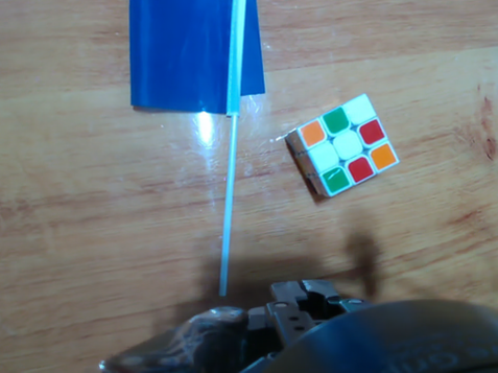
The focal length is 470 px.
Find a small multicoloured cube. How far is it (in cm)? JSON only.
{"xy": [341, 146], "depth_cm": 33.3}
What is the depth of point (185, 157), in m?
0.39
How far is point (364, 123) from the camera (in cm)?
33.2
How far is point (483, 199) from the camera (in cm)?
39.3
